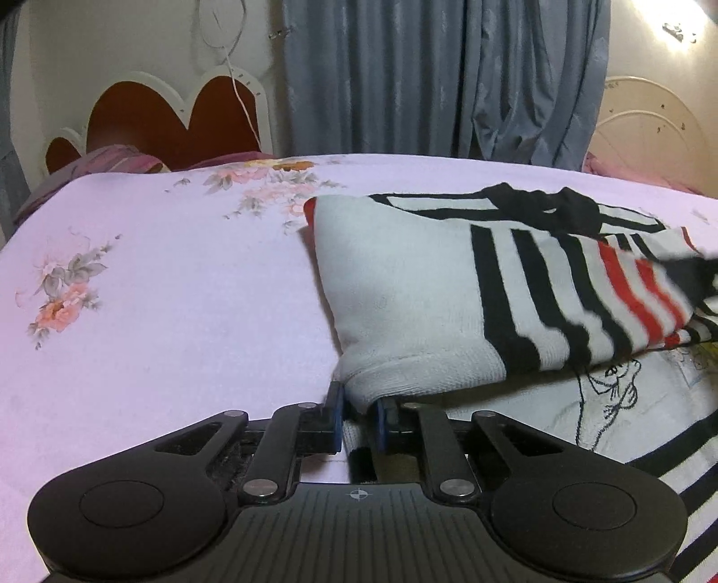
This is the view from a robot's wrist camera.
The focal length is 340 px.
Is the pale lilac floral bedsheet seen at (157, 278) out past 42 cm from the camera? no
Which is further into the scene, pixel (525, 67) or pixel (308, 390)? pixel (525, 67)
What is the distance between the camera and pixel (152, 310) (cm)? 20.2 cm
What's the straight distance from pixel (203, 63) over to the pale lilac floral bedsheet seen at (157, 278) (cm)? 149.2 cm
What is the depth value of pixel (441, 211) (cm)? 29.2 cm
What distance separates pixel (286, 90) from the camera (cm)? 120.8 cm
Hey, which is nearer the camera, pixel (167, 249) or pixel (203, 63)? pixel (167, 249)
